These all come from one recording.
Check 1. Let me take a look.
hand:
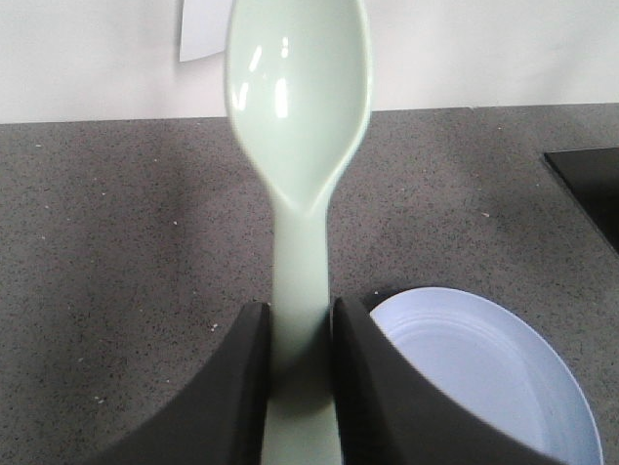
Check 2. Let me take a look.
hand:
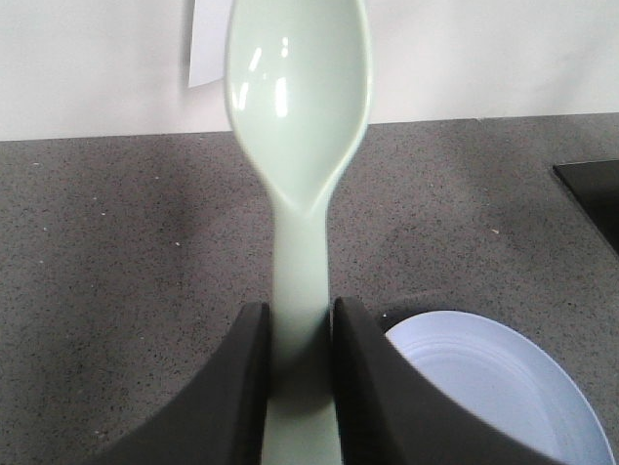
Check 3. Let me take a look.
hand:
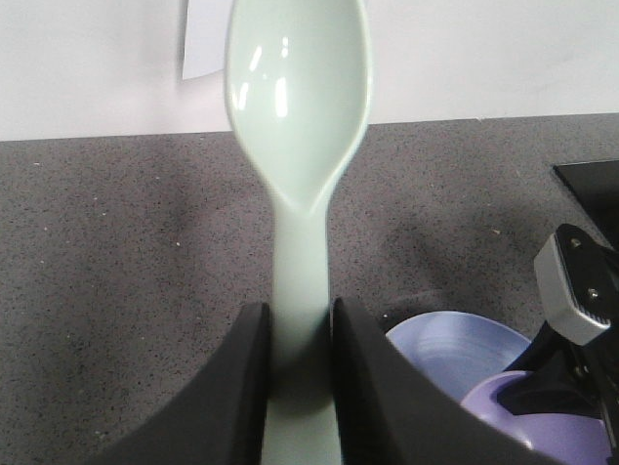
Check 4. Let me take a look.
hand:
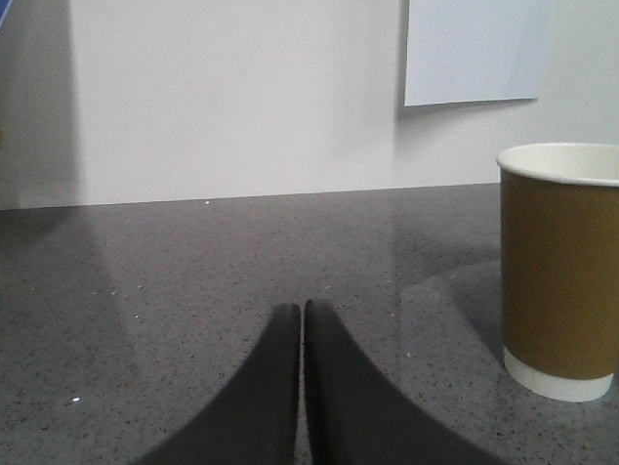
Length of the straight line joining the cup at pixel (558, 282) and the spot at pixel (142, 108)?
0.553 meters.
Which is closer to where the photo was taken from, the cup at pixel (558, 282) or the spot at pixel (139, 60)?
The cup at pixel (558, 282).
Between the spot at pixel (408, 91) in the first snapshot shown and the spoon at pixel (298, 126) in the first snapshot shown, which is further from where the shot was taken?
The spot at pixel (408, 91) in the first snapshot shown.
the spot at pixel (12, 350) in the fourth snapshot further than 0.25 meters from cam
Yes.
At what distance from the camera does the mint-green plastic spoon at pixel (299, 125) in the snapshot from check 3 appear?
0.129 meters.
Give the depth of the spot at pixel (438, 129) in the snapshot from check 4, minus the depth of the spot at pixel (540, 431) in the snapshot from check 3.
0.267 meters.
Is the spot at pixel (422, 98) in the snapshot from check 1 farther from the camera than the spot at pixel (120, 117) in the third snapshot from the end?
Yes.
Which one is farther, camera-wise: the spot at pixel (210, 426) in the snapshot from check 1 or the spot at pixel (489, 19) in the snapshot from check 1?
The spot at pixel (489, 19) in the snapshot from check 1.
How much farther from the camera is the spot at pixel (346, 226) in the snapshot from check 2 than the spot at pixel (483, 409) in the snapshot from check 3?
0.157 meters.
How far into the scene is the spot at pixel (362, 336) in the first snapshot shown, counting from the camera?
0.096 meters.
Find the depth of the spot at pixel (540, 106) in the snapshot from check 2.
0.686 meters.
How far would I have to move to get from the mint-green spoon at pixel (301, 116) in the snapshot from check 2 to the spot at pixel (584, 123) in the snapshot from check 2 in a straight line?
0.724 meters.
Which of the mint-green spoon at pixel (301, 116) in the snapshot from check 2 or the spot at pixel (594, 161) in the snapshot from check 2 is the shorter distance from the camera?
The mint-green spoon at pixel (301, 116) in the snapshot from check 2.
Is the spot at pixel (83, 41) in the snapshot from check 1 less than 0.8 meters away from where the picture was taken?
Yes.
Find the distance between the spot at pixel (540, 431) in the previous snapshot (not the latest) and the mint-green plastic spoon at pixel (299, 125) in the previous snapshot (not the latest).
0.359 meters.
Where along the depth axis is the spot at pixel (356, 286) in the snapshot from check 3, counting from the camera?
0.477 meters.
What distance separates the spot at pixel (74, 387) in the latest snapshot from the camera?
0.291 meters.
